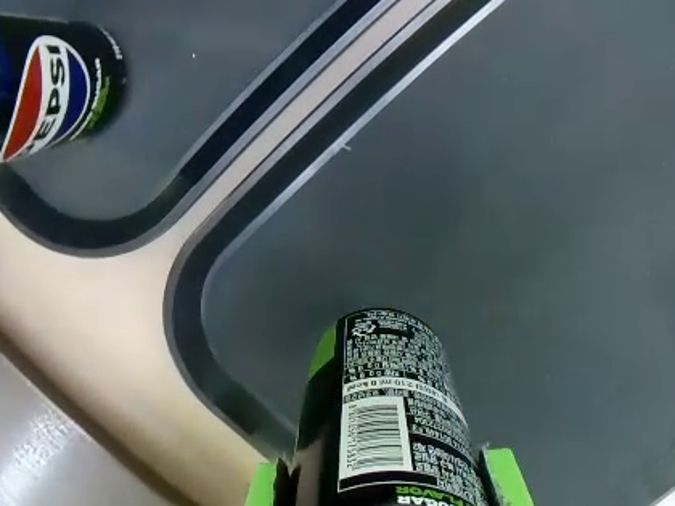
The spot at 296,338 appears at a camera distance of 25.6 cm.
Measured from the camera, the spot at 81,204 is 24.4 cm away.
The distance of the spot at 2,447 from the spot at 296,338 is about 19.2 cm.
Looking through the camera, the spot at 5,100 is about 14.1 cm away.
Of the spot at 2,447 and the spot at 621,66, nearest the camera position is the spot at 621,66.
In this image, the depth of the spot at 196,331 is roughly 25.6 cm.
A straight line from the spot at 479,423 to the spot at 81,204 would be 21.1 cm long.
